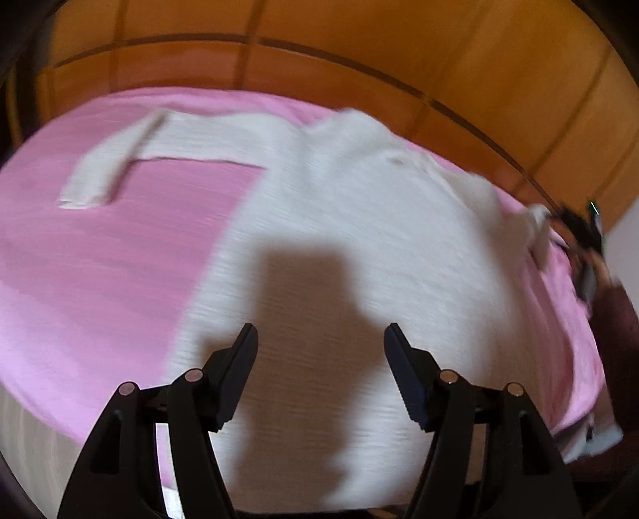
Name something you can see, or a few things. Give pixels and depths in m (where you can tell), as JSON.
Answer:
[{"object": "white knit sweater", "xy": [360, 248], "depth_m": 0.255}, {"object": "pink bedspread", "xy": [100, 272]}]

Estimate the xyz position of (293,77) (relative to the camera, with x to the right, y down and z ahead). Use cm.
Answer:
(-4.7, -39.7, 39.9)

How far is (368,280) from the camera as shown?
235 mm

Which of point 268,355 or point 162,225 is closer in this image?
point 268,355

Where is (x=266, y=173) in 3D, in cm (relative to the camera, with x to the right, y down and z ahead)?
(-5.9, -11.1, 27.0)

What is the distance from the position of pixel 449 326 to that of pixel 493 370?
90 mm

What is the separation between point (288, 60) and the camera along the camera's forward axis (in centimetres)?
36.5

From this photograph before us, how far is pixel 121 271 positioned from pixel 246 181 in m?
0.172

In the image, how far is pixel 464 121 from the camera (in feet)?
1.372

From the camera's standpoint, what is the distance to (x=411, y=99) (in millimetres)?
410

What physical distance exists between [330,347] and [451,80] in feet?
1.830

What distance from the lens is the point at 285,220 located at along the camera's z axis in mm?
244

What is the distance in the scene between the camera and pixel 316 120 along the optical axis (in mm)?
404

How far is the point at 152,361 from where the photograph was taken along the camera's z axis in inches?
5.59

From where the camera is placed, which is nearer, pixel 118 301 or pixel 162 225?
pixel 118 301

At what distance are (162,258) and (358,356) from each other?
18.9 centimetres

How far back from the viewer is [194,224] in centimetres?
21.6

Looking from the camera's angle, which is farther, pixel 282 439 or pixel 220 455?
pixel 282 439
